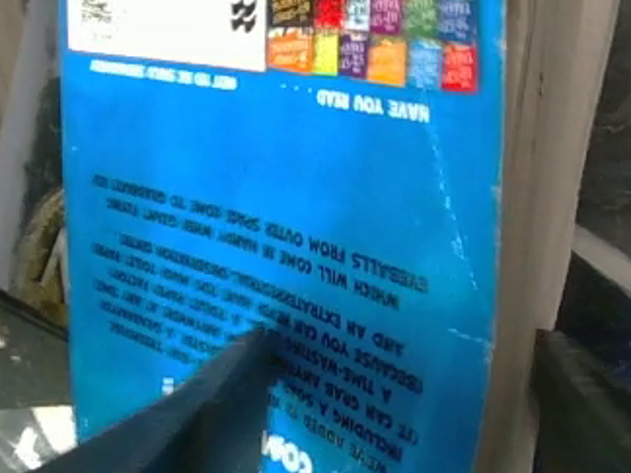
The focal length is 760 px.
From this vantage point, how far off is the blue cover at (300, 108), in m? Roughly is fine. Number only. 0.14
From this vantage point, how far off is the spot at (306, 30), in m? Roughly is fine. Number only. 0.13
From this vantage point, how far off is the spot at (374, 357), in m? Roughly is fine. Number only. 0.13
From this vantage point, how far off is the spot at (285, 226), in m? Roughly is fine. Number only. 0.14
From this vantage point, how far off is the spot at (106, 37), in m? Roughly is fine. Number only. 0.17
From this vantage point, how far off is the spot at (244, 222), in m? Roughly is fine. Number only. 0.15
